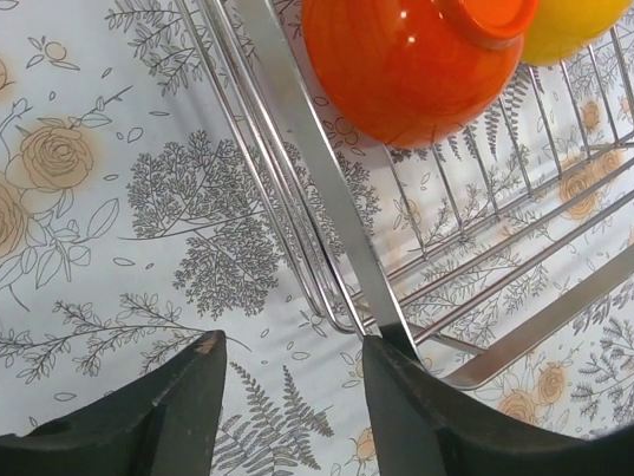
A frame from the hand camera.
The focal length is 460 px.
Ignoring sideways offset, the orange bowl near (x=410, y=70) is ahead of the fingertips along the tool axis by 10.7 centimetres.
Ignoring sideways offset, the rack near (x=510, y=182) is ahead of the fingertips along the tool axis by 16.6 centimetres.
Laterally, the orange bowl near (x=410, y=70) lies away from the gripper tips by 4.7 centimetres to the right.
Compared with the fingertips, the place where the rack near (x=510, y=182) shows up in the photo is higher.
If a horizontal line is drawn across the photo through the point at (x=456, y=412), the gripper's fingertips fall above it.
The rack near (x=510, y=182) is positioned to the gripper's right.
